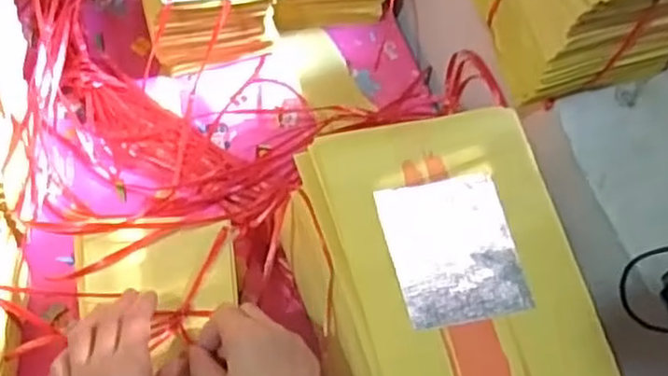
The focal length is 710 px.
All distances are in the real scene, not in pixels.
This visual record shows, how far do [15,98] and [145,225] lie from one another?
171 mm

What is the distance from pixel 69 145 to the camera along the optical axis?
0.692m

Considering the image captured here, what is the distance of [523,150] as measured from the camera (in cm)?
58.2

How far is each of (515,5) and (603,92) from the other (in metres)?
0.115

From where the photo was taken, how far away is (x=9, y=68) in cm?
56.3

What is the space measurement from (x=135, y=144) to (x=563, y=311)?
1.382 feet

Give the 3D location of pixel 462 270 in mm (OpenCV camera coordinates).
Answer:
(87, 60, 534)

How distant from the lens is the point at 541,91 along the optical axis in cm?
62.4

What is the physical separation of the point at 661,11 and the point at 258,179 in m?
0.348

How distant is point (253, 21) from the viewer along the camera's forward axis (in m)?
0.741

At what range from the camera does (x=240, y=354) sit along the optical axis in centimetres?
46.5

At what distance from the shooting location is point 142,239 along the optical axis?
542 mm

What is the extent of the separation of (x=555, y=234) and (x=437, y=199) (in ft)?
0.289

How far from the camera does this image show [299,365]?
0.469m

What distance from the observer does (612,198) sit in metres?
0.626

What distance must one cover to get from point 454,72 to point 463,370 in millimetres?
360

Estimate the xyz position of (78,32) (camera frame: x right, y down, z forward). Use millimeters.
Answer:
(-268, -163, 729)

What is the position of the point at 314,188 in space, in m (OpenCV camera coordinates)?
(-0.017, 0.002, 0.547)
